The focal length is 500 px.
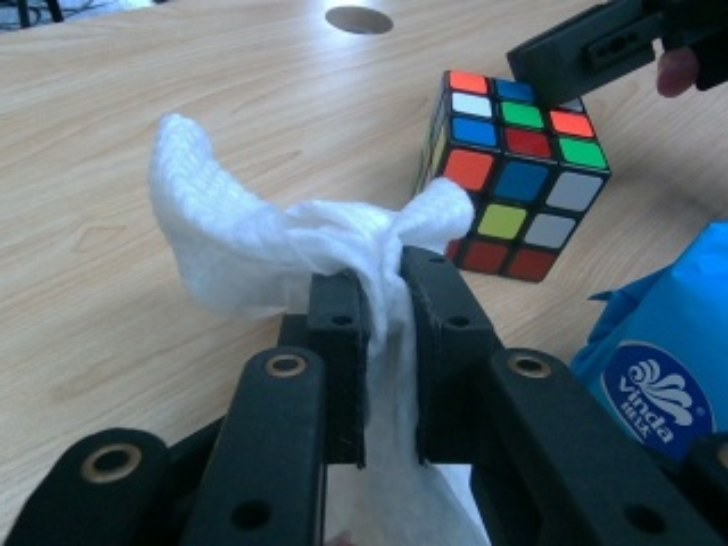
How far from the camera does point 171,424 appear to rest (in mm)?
145

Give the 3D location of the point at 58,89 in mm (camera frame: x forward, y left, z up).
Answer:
(251, 162, 97)

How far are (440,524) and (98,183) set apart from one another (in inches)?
7.67

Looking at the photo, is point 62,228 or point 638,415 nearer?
point 638,415

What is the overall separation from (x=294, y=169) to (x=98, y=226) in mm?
90

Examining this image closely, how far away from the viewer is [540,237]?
18.9 centimetres

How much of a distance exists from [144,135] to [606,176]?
20.2 centimetres

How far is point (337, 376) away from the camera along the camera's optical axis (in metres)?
0.081

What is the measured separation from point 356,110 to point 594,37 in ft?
0.431

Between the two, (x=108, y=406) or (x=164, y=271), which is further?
(x=164, y=271)

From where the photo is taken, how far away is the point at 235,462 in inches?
2.13

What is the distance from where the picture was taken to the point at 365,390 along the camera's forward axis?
8.8cm

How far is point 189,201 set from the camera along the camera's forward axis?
111 mm

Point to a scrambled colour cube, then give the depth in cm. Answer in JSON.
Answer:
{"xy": [515, 171], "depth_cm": 16.9}

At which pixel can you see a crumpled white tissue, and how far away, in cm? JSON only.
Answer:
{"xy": [237, 228], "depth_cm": 11.0}

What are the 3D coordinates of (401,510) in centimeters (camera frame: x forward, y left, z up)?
(9.3, -0.7, -4.5)

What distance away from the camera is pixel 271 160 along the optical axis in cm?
23.6

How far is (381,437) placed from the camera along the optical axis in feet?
0.304

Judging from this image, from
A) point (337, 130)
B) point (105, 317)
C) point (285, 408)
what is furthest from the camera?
point (337, 130)
